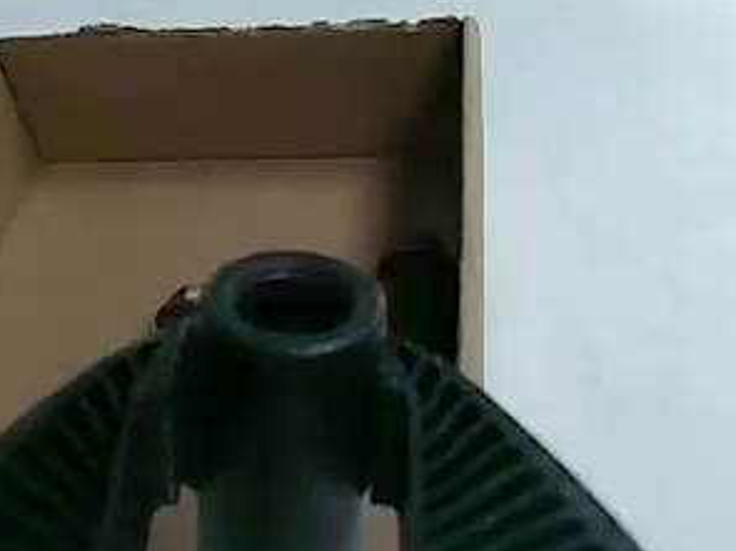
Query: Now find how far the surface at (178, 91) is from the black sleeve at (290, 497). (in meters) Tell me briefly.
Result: Close to 0.245 m.
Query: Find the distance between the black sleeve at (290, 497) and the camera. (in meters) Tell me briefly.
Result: 0.127 m, roughly.
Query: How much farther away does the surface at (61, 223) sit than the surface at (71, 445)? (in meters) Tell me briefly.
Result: Depth difference is 0.247 m.
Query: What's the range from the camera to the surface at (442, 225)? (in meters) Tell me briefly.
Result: Estimated at 0.338 m.
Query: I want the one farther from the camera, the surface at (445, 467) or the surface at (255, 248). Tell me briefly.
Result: The surface at (255, 248) lies farther out.
